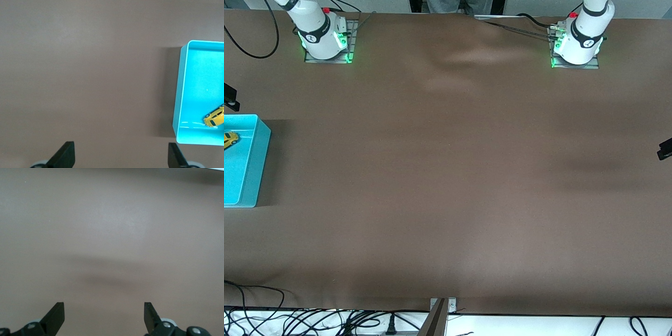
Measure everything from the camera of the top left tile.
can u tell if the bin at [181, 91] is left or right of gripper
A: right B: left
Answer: A
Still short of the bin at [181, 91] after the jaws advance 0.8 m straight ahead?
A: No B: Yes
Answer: A
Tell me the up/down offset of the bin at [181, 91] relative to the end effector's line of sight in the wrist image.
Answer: Up: 0.009 m
